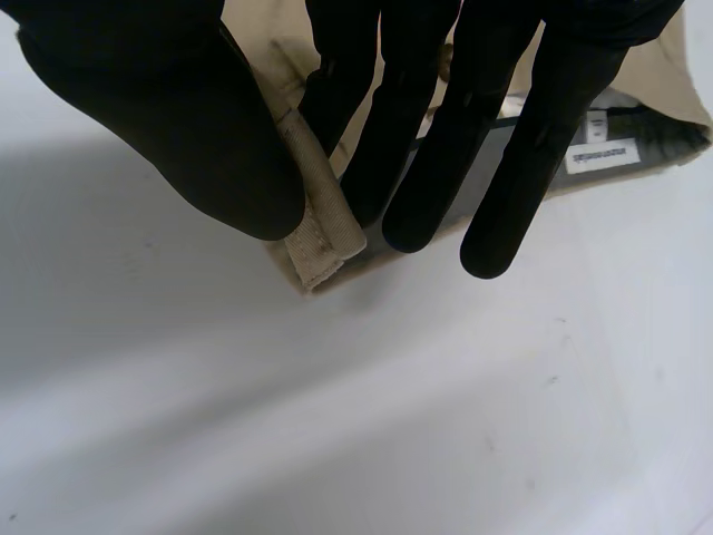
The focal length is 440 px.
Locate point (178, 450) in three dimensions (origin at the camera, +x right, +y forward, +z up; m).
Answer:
(-0.065, 0.164, -0.070)

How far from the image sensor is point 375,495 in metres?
0.193

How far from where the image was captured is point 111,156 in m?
0.165

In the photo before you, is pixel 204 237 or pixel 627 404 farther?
pixel 627 404

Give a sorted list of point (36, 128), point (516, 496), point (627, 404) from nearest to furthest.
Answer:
point (36, 128) → point (516, 496) → point (627, 404)

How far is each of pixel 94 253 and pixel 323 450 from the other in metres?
0.120

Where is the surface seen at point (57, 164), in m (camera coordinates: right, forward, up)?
(-0.107, 0.158, 0.036)

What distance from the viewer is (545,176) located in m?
0.128

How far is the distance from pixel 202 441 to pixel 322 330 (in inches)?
2.52

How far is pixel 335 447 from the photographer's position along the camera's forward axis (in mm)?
188

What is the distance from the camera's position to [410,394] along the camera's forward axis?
8.07 inches

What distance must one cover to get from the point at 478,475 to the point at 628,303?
15.1 centimetres

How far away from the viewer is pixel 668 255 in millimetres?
300

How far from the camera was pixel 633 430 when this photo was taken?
26.6cm

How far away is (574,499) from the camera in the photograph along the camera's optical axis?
9.45 inches

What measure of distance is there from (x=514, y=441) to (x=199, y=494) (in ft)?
0.508

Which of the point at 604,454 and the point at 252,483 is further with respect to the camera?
the point at 604,454

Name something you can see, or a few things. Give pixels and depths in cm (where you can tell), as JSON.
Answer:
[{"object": "white label", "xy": [602, 155], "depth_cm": 28.1}, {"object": "shorts", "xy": [323, 240]}]
